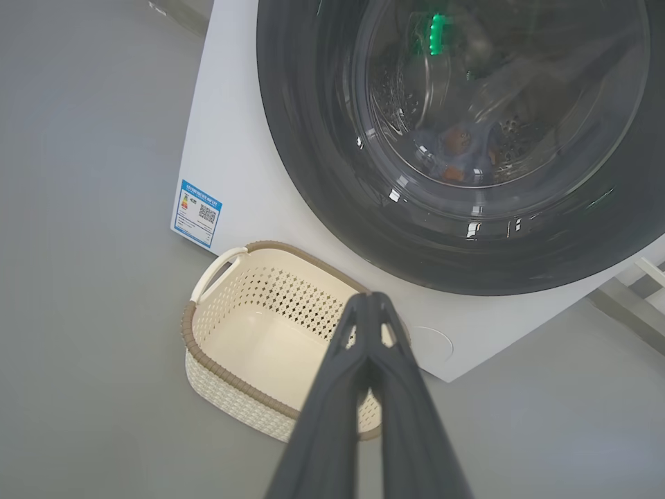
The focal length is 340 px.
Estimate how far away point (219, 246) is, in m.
0.55
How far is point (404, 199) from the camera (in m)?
0.41
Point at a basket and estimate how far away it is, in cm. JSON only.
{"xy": [259, 321], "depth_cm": 54.4}
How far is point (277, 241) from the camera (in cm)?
49.5
